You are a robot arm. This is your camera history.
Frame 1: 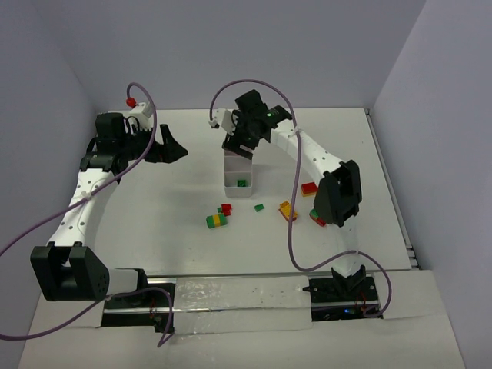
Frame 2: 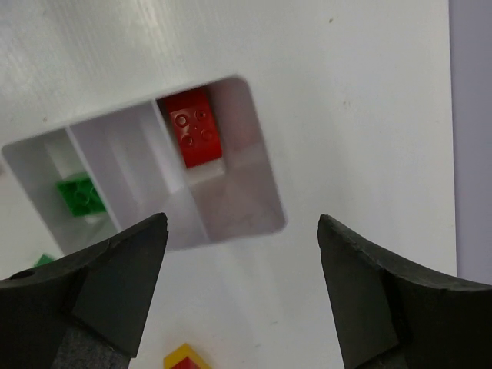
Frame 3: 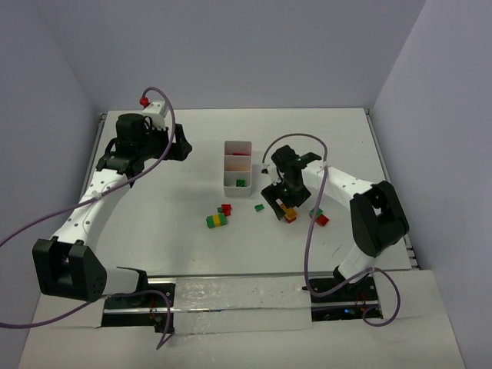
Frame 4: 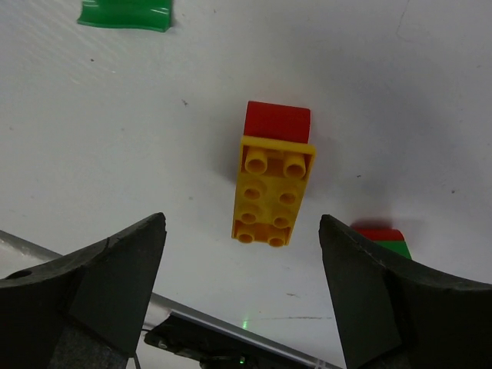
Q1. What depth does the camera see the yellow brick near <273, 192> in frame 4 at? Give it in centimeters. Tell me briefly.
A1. It's 13.9 cm away.

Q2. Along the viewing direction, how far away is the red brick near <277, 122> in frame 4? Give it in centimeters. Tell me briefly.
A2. 14.5 cm.

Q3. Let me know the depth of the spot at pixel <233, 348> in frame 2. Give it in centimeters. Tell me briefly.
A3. 37.2 cm or so.

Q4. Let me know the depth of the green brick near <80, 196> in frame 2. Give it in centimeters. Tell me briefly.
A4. I'd estimate 24.0 cm.

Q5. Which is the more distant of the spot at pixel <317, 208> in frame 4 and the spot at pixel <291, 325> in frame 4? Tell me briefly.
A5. The spot at pixel <291, 325> in frame 4 lies farther out.

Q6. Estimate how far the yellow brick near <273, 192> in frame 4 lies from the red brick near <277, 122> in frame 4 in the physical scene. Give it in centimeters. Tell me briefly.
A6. It's about 3.4 cm.

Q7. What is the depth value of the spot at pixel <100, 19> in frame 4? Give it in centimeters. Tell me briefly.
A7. About 11.8 cm.

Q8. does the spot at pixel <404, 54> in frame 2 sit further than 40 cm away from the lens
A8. Nope.

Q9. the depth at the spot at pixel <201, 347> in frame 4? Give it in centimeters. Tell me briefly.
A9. The camera is 34.9 cm from the spot at pixel <201, 347> in frame 4.

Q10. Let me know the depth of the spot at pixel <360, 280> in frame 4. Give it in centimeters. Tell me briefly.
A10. Depth: 9.0 cm.

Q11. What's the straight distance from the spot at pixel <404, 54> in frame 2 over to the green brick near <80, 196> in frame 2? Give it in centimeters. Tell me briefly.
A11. It's about 34.5 cm.

